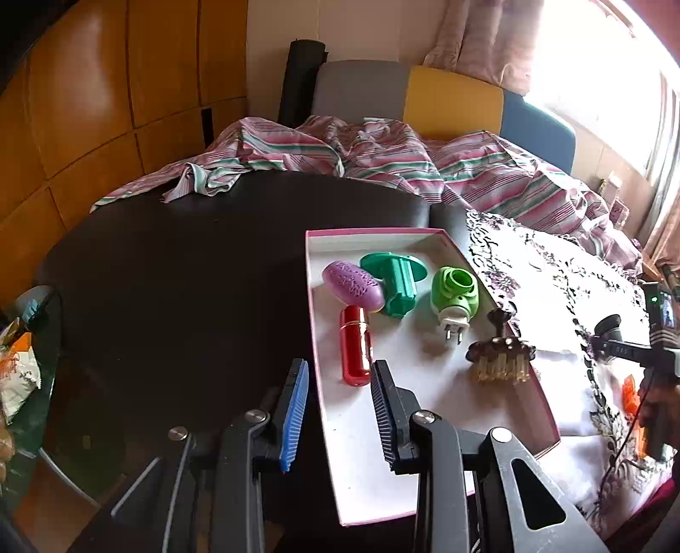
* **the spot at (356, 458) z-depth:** 16.6 centimeters
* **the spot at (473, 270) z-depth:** 27.6 centimeters
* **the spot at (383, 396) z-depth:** 9.1 centimeters
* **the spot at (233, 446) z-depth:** 6.1 centimeters
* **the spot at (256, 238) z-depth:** 36.0 centimeters
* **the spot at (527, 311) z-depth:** 28.3 centimeters
